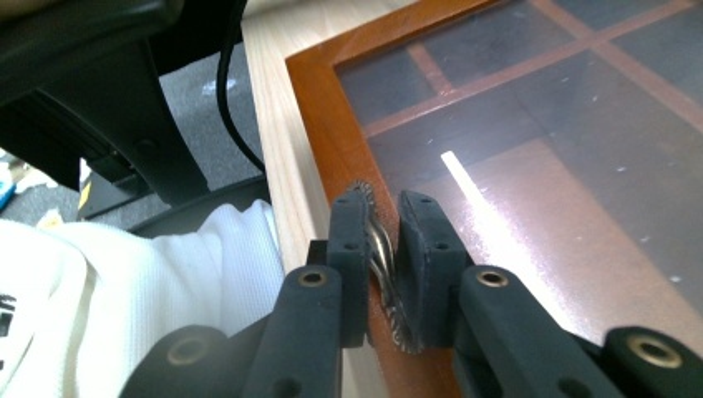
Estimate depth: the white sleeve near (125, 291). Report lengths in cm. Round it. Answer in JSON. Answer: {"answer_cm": 23}
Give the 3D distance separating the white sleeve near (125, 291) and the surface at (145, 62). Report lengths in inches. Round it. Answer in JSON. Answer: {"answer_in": 8}
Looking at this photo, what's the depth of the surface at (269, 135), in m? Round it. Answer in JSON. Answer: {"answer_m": 0.26}
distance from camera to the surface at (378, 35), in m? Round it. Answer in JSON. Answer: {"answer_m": 0.21}
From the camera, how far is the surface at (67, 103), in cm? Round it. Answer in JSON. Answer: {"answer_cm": 33}
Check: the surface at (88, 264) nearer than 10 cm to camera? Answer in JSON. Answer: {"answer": false}
